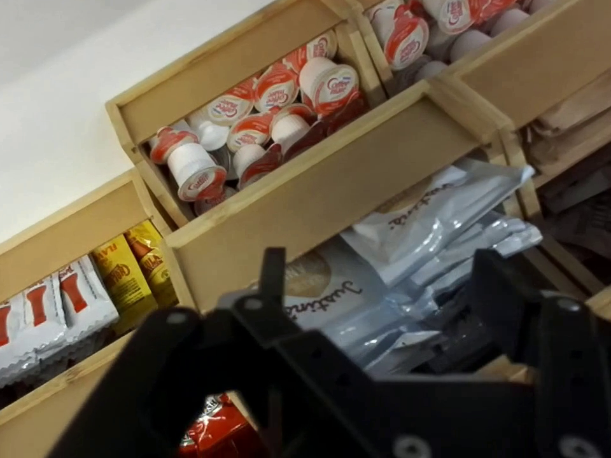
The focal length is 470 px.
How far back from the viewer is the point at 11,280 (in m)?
0.33

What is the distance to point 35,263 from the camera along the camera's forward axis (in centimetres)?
33.0

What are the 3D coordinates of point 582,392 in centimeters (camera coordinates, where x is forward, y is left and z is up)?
(8.4, -4.9, -2.9)

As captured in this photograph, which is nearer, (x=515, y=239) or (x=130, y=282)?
(x=515, y=239)

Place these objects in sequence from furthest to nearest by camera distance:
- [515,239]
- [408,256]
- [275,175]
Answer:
1. [275,175]
2. [515,239]
3. [408,256]

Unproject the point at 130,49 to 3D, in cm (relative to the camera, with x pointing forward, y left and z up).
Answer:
(28.8, 10.9, 11.2)

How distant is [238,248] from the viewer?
8.70 inches

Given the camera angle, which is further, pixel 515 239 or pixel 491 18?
pixel 491 18

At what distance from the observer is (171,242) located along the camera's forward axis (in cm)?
22.8

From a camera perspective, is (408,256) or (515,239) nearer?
(408,256)

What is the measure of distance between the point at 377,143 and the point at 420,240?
2.85 inches

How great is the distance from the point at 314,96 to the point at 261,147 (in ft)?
0.20

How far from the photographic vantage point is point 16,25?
0.820 feet

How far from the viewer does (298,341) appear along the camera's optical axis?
9.8 centimetres

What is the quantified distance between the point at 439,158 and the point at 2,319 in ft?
0.99

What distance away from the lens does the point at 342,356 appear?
93mm

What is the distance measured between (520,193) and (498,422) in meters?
0.17

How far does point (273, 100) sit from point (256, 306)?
23.5cm

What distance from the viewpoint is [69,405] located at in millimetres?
264

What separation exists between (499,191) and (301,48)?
0.18 m

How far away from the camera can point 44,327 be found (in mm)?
305

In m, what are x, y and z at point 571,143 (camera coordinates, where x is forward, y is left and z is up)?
(0.238, -0.133, 0.043)

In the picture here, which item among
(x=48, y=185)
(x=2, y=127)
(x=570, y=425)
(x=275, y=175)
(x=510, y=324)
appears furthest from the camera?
(x=48, y=185)
